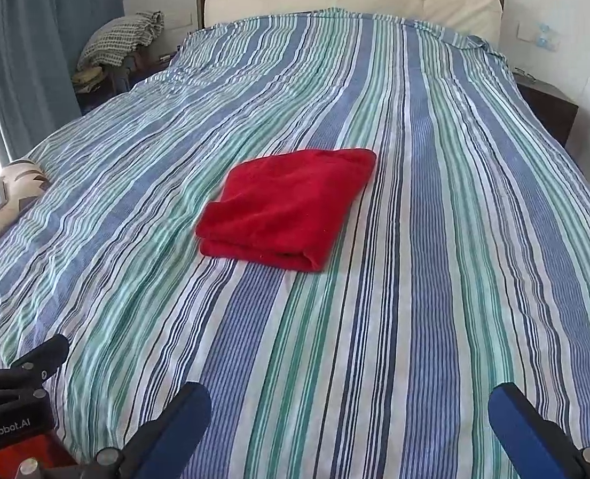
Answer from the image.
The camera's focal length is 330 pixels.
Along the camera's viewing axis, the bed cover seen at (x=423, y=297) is 35 cm out.
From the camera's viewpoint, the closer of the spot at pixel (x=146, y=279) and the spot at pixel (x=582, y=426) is the spot at pixel (x=582, y=426).
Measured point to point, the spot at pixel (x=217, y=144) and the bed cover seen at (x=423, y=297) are 54 cm apart.
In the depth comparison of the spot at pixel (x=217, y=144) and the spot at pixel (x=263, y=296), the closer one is the spot at pixel (x=263, y=296).
